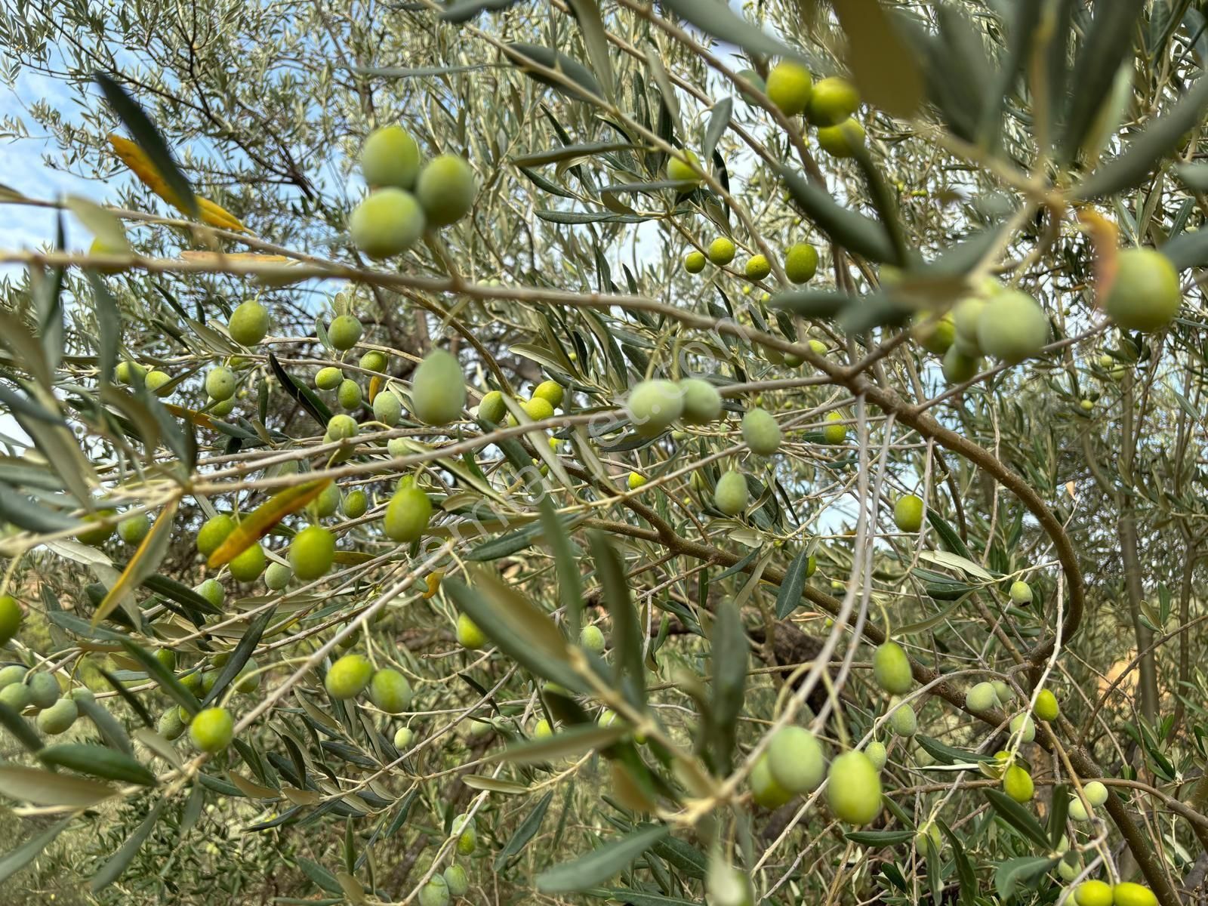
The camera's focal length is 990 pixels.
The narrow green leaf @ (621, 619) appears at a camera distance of 26.5 centimeters.
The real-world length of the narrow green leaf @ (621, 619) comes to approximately 4.8 centimeters.
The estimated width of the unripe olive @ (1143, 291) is 1.7 centimeters.
